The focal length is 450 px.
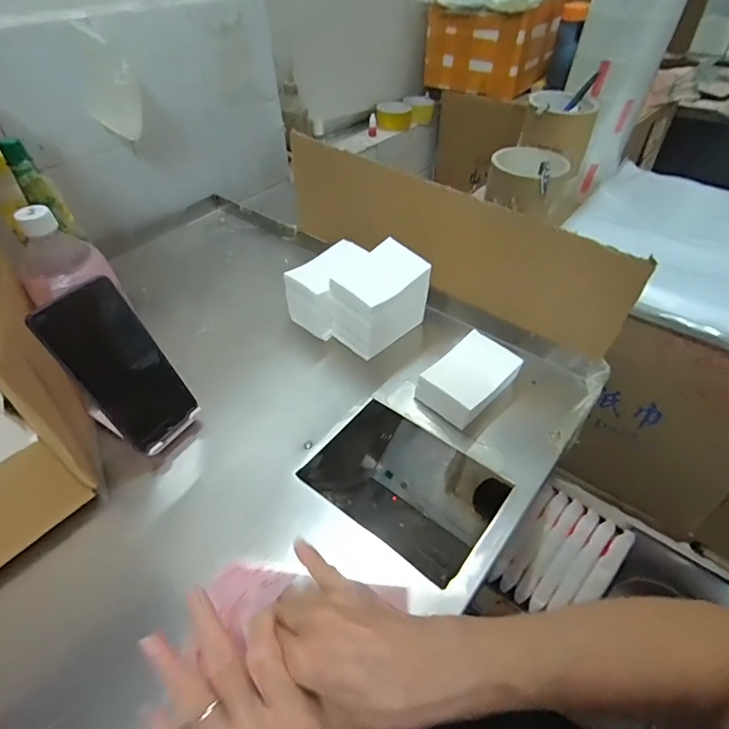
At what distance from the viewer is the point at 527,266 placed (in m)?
0.493

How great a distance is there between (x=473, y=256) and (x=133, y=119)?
1.582 feet

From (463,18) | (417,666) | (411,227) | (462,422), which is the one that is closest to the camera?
(417,666)

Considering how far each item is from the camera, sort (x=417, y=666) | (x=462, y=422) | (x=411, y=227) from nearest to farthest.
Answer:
(x=417, y=666)
(x=462, y=422)
(x=411, y=227)

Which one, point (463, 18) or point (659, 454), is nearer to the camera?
point (659, 454)

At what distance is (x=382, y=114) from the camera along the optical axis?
3.884 feet

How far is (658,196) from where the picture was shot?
28.27 inches

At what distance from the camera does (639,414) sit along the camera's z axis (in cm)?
62.1

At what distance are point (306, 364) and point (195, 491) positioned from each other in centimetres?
19.3

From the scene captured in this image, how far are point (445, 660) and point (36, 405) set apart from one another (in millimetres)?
355

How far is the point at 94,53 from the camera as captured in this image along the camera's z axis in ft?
1.768

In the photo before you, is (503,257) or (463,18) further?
(463,18)

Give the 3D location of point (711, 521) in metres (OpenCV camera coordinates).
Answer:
(0.510, 0.231, 0.658)

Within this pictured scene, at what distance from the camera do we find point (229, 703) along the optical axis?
26.4 centimetres

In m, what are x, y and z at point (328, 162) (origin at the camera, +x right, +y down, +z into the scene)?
(-0.049, -0.275, 0.610)

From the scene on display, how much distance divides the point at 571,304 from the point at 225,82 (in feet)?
2.149

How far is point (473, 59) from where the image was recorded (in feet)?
3.566

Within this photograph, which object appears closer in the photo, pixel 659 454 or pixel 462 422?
pixel 462 422

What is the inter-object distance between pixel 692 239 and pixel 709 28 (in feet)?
5.579

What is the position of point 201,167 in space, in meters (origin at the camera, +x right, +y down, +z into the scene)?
(-0.281, -0.341, 0.773)

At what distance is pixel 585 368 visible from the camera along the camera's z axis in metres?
0.511

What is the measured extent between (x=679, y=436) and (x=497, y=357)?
0.327 metres

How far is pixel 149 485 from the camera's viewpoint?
46.2cm
